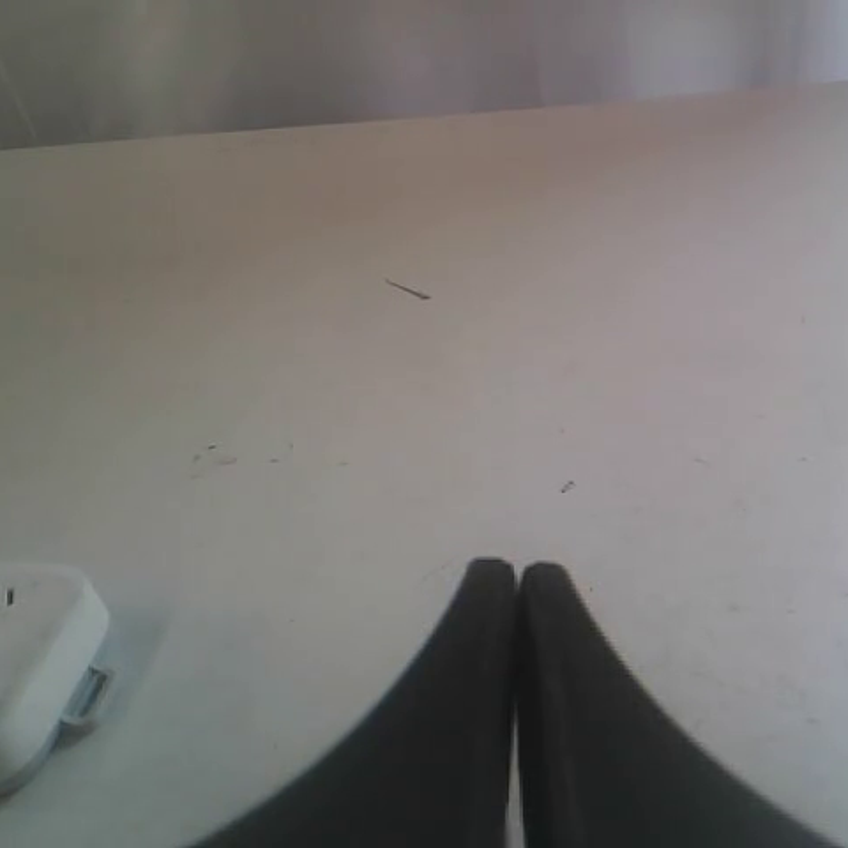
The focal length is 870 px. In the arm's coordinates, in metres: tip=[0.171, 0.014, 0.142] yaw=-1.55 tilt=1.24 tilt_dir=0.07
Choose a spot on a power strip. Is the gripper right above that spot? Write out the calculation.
Power strip: at (16, 681)
Going straight down, the gripper lands: below the image
Error right in the image ~ -0.153 m
Error up in the image ~ 0.065 m
Image right, in the arm's axes = (cos(yaw), sin(yaw)) = (cos(-1.55), sin(-1.55)) = (0.021, -1.000)
Image up, in the arm's axes = (-sin(yaw), cos(yaw)) = (1.000, 0.021)
Move = error right * image right + error up * image up = -0.153 * (0.021, -1.000) + 0.065 * (1.000, 0.021) = (0.062, 0.154) m
New position = tip + move = (0.171, 0.014) + (0.062, 0.154) = (0.233, 0.168) m
Distance to move = sqrt(0.062**2 + 0.154**2) = 0.166 m
Lined up (within 0.02 m)? 0.166 >= 0.02, so no
